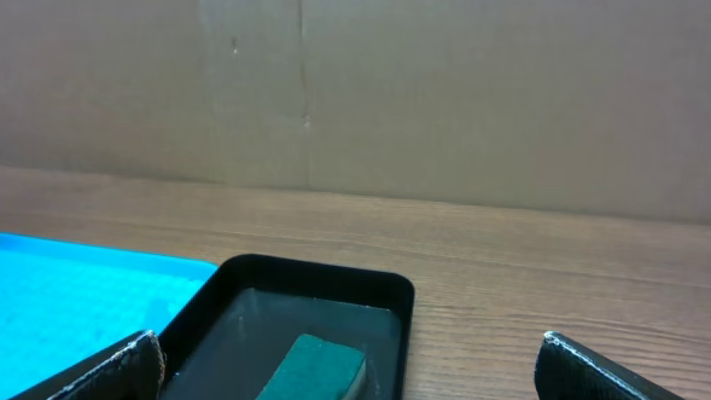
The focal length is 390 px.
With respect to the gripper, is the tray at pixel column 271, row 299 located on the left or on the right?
left
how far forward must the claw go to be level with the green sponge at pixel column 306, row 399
110 mm
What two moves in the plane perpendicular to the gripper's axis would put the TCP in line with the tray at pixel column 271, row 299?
left: 77 mm; down: 174 mm
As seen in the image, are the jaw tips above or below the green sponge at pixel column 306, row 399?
above
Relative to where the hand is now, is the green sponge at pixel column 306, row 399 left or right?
left
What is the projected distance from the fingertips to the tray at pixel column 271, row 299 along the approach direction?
247 mm
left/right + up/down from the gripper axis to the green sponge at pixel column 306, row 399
left: 27 mm; down: 149 mm
